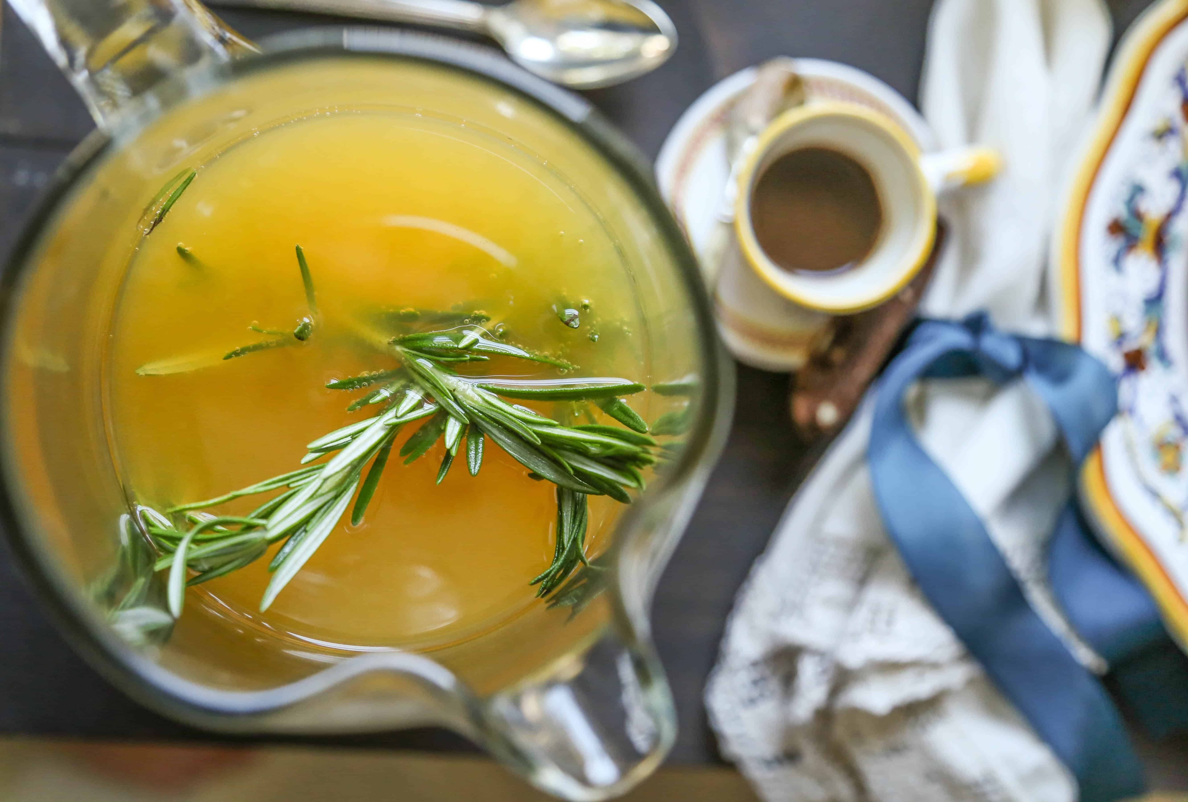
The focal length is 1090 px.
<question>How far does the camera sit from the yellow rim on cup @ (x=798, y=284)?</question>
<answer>34.4 centimeters.</answer>
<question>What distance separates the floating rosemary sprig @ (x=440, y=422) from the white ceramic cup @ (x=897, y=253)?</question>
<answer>16.9 centimeters.</answer>
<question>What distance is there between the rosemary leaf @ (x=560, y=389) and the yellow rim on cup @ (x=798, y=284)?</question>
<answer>12.0 centimeters.</answer>
